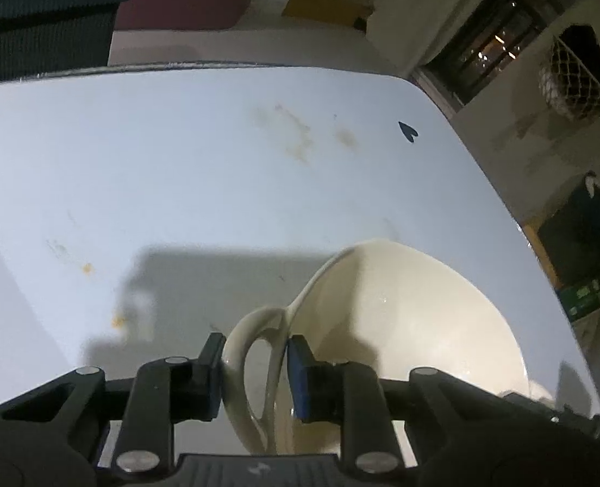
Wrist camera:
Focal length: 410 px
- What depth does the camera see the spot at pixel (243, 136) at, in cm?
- Approximately 28.1 centimetres.
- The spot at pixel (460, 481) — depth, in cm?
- Approximately 5.3 centimetres.
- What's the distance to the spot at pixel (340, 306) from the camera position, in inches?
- Approximately 8.1 inches.
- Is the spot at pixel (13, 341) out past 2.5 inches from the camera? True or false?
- True.
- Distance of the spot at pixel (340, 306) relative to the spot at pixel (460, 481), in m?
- Approximately 0.154 metres.
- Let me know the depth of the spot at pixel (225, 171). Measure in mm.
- Approximately 258 millimetres.
